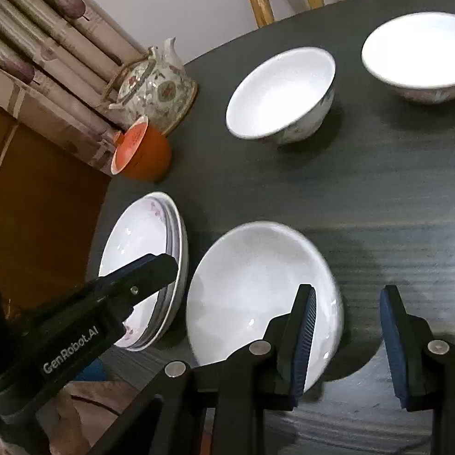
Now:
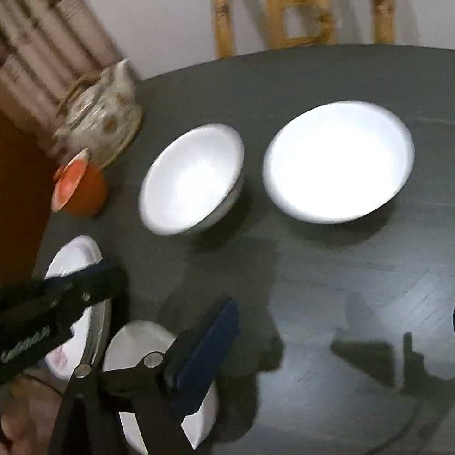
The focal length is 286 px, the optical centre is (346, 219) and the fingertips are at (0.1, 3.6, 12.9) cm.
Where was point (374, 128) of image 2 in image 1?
[451, 28]
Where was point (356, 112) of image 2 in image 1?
[431, 18]
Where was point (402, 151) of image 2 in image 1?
out of view
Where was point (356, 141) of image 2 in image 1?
[436, 42]
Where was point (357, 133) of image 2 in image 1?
[436, 32]
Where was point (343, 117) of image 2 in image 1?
[419, 24]
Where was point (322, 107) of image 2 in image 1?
[396, 19]
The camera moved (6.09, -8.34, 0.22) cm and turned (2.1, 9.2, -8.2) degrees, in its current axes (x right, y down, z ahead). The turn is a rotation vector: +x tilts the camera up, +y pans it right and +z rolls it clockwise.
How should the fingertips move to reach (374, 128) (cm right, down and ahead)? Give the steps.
In image 1: (451, 28)
Lens distortion: too large to triangulate
Estimated depth ≈ 24.0 cm
Right of the camera ≈ 2.4 cm
Down from the camera ≈ -7.9 cm
Offset = (right, down, depth) - fingertips = (2.4, -7.9, 24.0) - (0.1, 3.6, 12.9) = (2.3, -11.5, 11.1) cm
Is that point where the fingertips would close? no
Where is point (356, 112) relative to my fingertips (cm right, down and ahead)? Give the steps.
In image 1: (431, 18)
Lens distortion: too large to triangulate
Estimated depth ≈ 24.3 cm
Right of the camera ≈ 0.9 cm
Down from the camera ≈ -9.6 cm
Offset = (right, down, depth) - fingertips = (0.9, -9.6, 24.3) - (0.1, 3.6, 12.9) = (0.8, -13.2, 11.4) cm
Is that point where the fingertips would close? no
